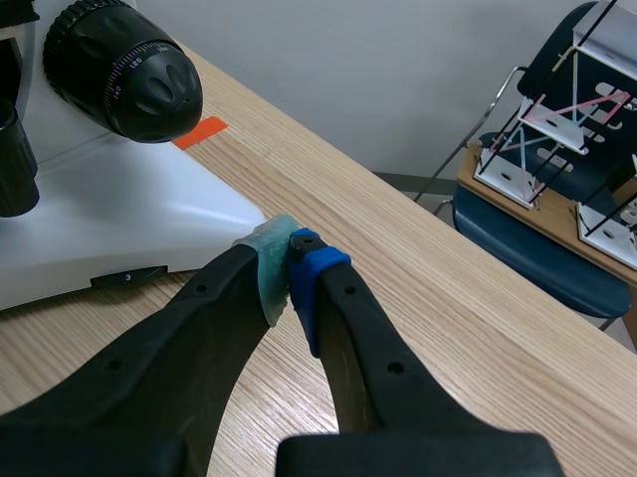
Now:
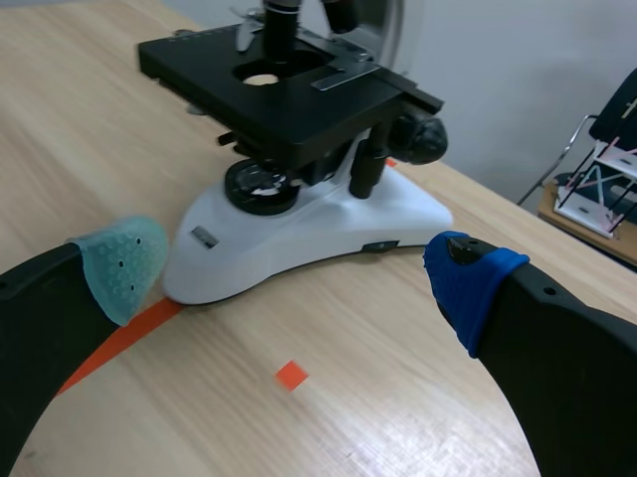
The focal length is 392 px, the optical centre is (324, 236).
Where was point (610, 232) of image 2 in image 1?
[531, 202]
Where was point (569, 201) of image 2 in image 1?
[491, 166]
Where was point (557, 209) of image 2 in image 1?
[478, 175]
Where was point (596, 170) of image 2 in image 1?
[520, 132]
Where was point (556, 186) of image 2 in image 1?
[480, 148]
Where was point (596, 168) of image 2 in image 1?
[520, 130]
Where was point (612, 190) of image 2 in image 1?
[538, 153]
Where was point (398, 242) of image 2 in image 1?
[166, 268]
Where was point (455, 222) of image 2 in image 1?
[294, 219]
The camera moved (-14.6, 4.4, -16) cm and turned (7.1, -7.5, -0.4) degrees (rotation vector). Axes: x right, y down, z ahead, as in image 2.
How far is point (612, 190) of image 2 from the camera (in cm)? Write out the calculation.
Same point in image 1: (538, 153)
Lens distortion: small
Without the rotation = (538, 153) rotated by (-7.1, 7.5, 0.4) degrees = (606, 200)
Disparity in y = 200 - 190 = 10 px
Pixels from centre = 200 - 236 = -36 px
Depth = (focal length × move down - pixels from centre × move ahead) / disparity = (392 × 4.4 - (-36) × (-16)) / 10 = (1724.8 - 576) / 10 = 1148.8 / 10 = 114.9 cm
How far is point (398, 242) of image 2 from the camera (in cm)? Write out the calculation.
Same point in image 1: (166, 268)
Lens distortion: small
Without the rotation = (166, 268) rotated by (-7.1, 7.5, 0.4) degrees = (220, 314)
Disparity in x = 220 - 398 = -178 px
Pixels from centre = 220 - 324 = -104 px
Depth = (focal length × move right - pixels from centre × move ahead) / disparity = (392 × (-14.6) - (-104) × (-16)) / (-178) = (-5723.2 - 1664) / (-178) = -7387.2 / (-178) = 41.5 cm
